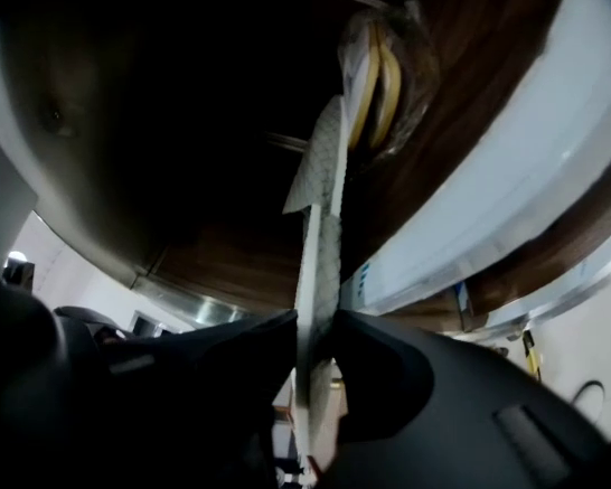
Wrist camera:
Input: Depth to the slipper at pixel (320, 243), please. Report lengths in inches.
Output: Approx. 3.9 in
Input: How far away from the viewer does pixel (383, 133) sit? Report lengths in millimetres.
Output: Approx. 92 mm
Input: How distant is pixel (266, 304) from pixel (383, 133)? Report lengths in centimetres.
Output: Approx. 21.0 cm
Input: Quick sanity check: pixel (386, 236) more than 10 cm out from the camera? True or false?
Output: False
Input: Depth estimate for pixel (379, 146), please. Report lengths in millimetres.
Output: Approx. 100 mm
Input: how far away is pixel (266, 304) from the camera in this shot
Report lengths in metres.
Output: Approx. 0.204 m
